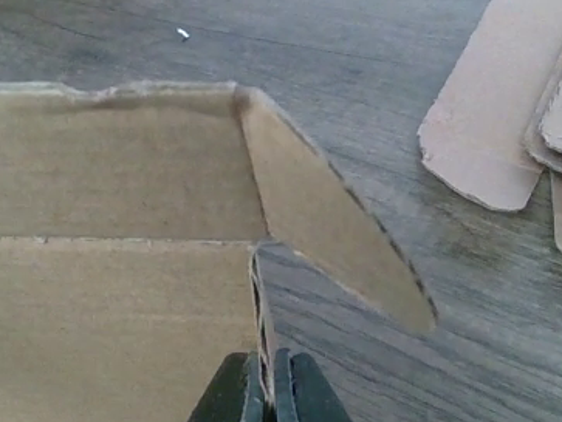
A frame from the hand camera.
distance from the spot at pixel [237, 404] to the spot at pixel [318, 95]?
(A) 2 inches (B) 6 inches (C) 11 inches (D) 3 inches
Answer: C
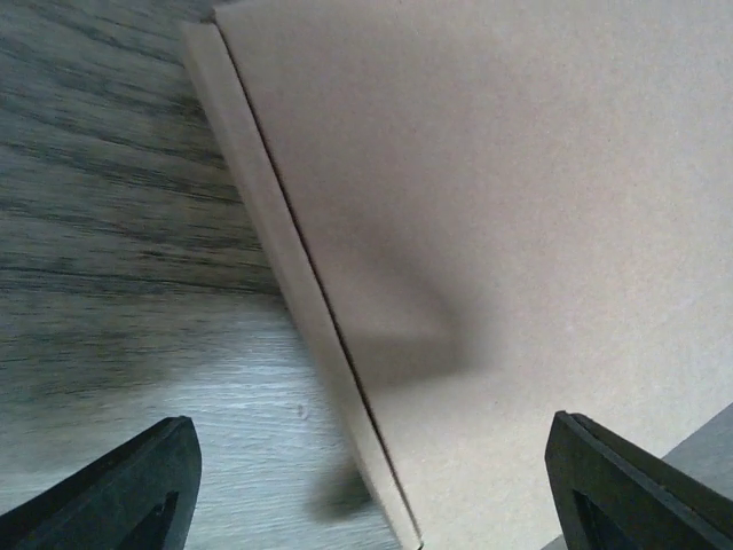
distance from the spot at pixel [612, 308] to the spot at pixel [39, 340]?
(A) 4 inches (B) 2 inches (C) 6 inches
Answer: C
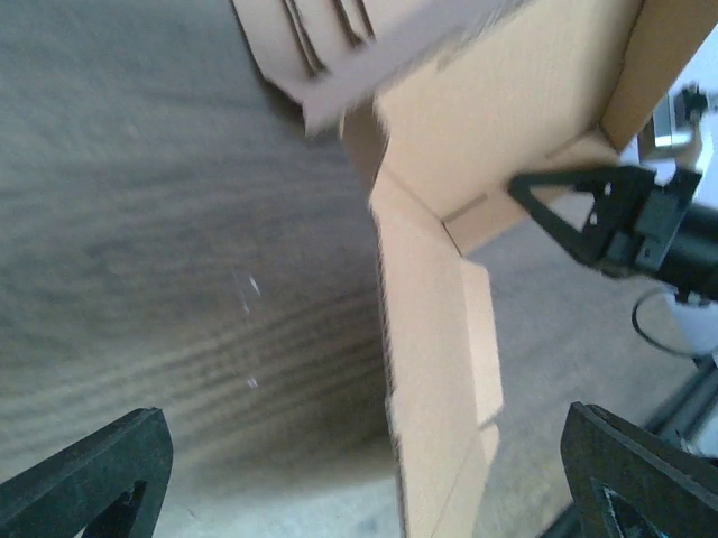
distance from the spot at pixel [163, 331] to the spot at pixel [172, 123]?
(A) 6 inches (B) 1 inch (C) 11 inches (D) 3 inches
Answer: A
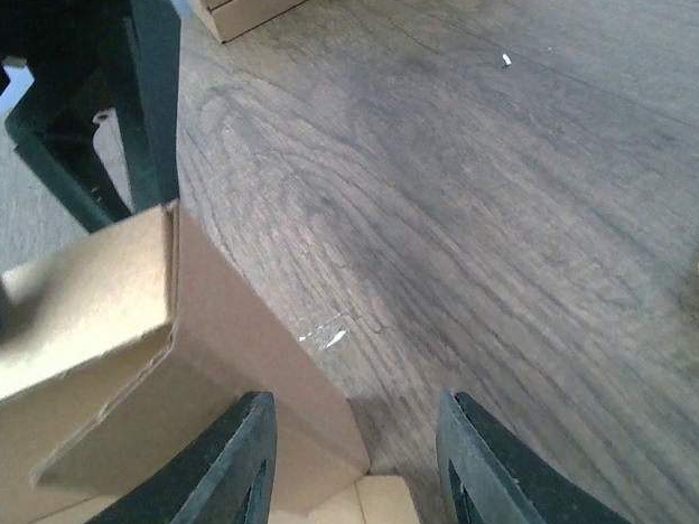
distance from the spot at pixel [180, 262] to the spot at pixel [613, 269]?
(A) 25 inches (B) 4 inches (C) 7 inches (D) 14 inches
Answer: C
